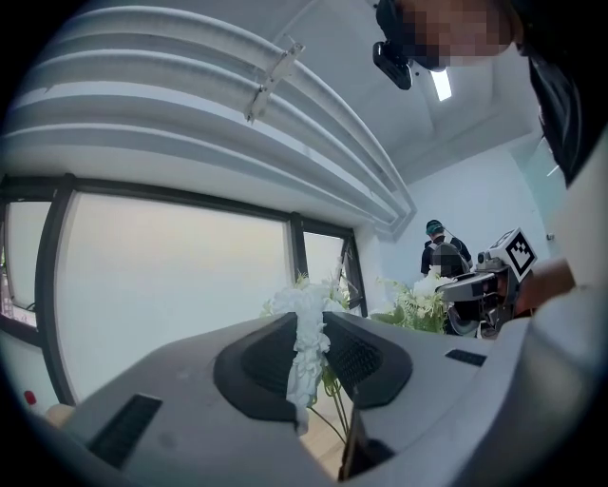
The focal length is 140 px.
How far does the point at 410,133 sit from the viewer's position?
1.759m

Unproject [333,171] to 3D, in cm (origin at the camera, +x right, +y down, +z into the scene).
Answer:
(22.3, -56.8, 105.4)

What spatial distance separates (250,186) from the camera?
0.773m

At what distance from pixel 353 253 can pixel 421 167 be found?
2.024m

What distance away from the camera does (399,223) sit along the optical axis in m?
2.118

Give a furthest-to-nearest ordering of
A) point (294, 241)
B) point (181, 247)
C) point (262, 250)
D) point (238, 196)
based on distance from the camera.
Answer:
point (294, 241) → point (262, 250) → point (238, 196) → point (181, 247)

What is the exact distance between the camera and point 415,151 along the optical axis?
1.944 m

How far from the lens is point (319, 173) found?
1.032 metres

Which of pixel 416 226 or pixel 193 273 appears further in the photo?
pixel 416 226

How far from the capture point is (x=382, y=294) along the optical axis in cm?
140.9

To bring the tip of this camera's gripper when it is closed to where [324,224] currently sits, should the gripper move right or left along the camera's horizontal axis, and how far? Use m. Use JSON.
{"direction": "right", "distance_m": 0.178}

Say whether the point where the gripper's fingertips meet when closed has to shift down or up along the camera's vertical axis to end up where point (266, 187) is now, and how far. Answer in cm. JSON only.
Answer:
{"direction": "up", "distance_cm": 38.7}

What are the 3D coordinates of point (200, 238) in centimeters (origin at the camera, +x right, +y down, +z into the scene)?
(-62.4, -3.1, 74.4)

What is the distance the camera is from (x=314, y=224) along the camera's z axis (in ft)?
4.301

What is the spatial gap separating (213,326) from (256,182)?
2.826ft

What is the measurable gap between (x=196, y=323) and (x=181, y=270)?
30.4 cm

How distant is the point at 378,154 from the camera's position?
866 millimetres

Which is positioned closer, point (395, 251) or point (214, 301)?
point (214, 301)

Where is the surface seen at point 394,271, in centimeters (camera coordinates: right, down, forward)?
(139.5, 44.1, 201.9)

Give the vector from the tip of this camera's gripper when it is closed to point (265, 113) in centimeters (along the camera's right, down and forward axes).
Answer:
(-20.0, -67.6, 42.4)

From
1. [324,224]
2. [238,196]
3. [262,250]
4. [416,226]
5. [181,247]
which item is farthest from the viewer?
[416,226]

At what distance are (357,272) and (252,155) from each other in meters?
1.506

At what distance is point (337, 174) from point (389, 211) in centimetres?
119.5

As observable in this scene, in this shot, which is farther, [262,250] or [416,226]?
[416,226]

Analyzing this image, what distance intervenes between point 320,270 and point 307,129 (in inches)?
47.87

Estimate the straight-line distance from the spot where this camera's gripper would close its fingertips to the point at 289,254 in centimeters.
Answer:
103.8

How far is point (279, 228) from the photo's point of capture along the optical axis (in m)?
1.150
